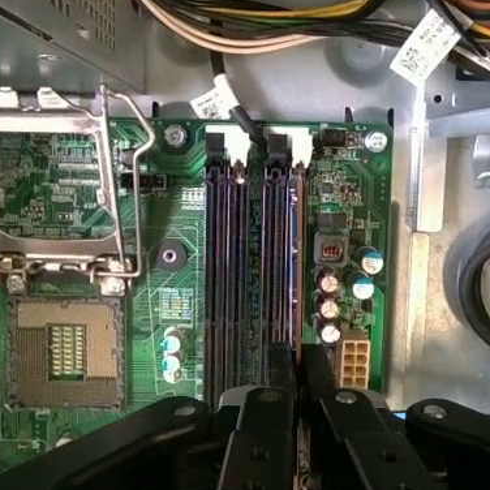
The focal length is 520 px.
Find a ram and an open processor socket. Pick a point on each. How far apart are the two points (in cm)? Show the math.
Ram: pixel (299, 259), depth ≈ 17.3 cm
Open processor socket: pixel (67, 352), depth ≈ 18.8 cm
Difference across the image ≈ 9.1 cm
Depth difference = 18.8 - 17.3 = 1.5 cm
Distance = √(difference across the image² + depth difference²) = √(9.1² + 1.5²) = 9.2 cm
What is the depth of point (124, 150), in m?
0.178
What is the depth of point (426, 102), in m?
0.190
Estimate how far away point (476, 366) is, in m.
0.209
